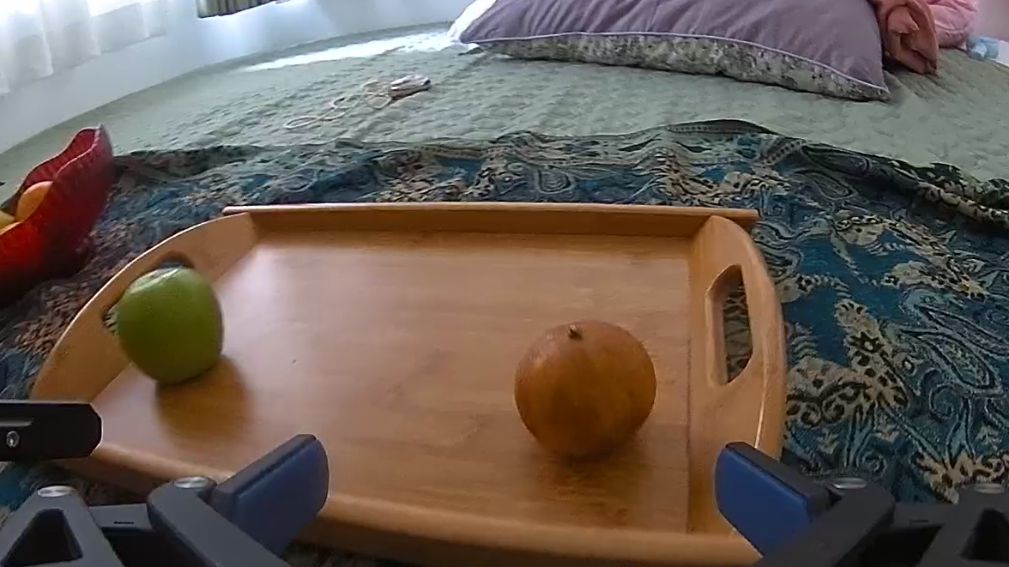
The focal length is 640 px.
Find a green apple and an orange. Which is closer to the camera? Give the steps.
Green apple: pixel (170, 325), depth ≈ 26.6 cm
Orange: pixel (583, 388), depth ≈ 21.1 cm
Comparison: 21.1 < 26.6
Closer to the camera: orange
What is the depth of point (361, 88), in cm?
92.8
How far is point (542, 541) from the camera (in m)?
0.177
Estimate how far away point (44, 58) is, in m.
1.024
